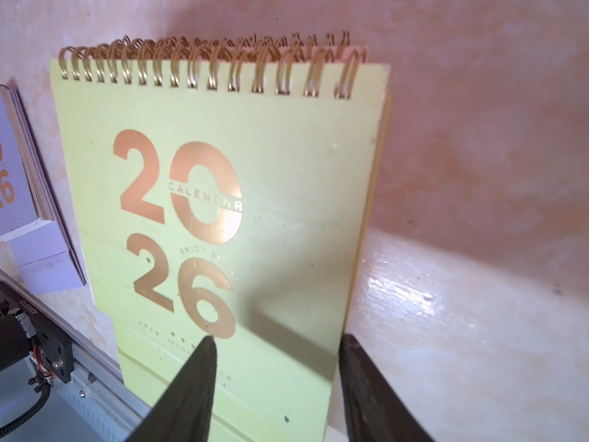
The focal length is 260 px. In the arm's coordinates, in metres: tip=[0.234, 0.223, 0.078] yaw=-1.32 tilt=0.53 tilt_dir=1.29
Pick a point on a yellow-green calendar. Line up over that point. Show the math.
Yellow-green calendar: pixel (222, 140)
Spot straight below the gripper: (276, 352)
Error right in the picture: about -0.014 m
Error up in the picture: about 0.070 m
Picture right, in the arm's axes = (cos(yaw), sin(yaw)) = (cos(-1.32), sin(-1.32)) = (0.248, -0.969)
Picture up, in the arm's axes = (-sin(yaw), cos(yaw)) = (0.969, 0.248)
Move = error right * picture right + error up * picture up = -0.014 * (0.248, -0.969) + 0.070 * (0.969, 0.248) = (0.064, 0.031) m
Target = tip + move = (0.234, 0.223) + (0.064, 0.031) = (0.298, 0.254) m
Distance to move = sqrt(0.064^2 + 0.031^2) = 0.071 m
Already lined up (within 0.02 m)? 0.071 >= 0.02, so no
